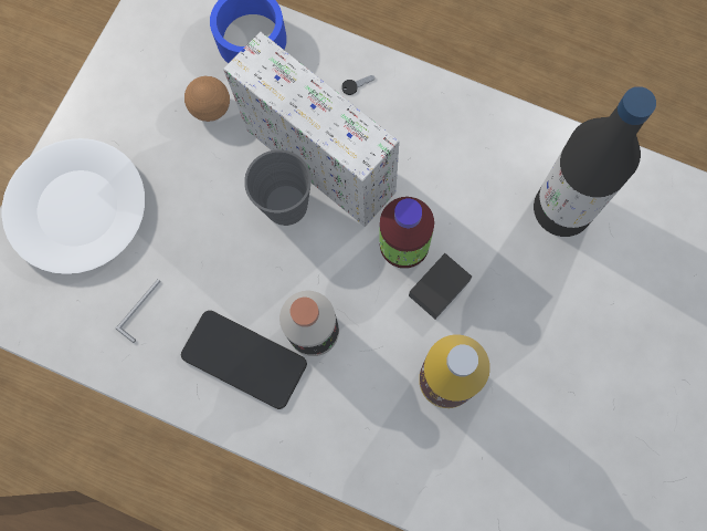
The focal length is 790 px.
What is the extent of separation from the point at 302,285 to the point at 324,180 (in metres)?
0.132

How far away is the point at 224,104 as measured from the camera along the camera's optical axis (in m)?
1.000

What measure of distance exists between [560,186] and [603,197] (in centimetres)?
4.9

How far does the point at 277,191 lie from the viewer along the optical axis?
1.004 metres

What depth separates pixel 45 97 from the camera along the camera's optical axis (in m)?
1.948

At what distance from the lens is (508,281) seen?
0.970m

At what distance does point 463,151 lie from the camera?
1.015m

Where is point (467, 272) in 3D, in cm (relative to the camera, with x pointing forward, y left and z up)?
(94.7, -13.8, -0.9)

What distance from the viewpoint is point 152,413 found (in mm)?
944

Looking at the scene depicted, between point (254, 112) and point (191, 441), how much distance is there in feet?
3.327

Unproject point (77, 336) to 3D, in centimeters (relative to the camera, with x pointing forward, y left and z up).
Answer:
(97.0, 33.3, -8.6)

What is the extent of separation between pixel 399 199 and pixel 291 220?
0.486 feet

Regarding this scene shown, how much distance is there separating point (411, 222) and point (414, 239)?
32 mm

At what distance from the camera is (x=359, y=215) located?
3.157 feet

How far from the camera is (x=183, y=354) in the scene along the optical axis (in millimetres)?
952

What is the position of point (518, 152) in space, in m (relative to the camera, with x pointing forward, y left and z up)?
(1.012, -0.213, 0.146)

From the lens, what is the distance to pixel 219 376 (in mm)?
944
